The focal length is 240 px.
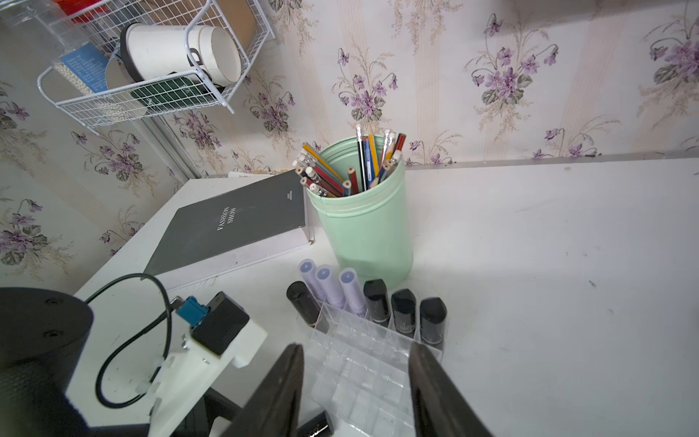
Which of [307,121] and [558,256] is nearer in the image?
[558,256]

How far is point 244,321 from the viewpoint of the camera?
176mm

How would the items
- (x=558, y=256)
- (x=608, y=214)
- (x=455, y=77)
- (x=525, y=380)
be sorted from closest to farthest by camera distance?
(x=525, y=380), (x=558, y=256), (x=608, y=214), (x=455, y=77)

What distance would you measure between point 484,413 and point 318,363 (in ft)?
0.54

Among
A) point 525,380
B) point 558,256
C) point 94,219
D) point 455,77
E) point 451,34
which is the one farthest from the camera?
point 94,219

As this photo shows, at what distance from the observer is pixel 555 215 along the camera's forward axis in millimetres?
337

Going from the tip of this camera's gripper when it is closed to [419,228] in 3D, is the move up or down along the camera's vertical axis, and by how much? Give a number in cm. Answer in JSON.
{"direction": "up", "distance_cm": 3.5}

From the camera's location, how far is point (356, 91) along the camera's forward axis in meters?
0.46

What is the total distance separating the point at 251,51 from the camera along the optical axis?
38.0 centimetres

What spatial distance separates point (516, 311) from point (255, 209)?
39.9cm

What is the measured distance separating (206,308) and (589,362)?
0.33 m

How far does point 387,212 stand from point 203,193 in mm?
539

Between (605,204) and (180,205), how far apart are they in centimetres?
79.3

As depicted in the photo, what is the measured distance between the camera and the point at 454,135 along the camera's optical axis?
0.46 meters

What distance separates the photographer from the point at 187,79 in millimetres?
303

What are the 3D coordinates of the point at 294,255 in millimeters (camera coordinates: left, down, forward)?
(92, 57, 393)

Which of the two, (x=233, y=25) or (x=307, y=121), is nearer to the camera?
(x=233, y=25)

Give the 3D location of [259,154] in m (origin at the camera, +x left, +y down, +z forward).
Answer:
(0.227, -0.144, 0.600)

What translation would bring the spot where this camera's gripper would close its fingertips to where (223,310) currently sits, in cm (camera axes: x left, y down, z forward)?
(9.0, 1.0, 7.5)

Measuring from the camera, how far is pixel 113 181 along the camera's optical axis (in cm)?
53.8

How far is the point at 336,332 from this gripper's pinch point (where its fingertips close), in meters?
0.21

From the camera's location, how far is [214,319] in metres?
0.17

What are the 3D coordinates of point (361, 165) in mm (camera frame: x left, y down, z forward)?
(-11, -55, 285)

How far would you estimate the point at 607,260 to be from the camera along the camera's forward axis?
0.923 ft

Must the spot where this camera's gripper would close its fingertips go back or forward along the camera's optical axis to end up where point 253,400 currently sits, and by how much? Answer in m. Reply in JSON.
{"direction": "back", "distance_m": 0.029}

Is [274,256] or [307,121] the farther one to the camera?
[307,121]

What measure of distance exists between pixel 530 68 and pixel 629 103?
154mm
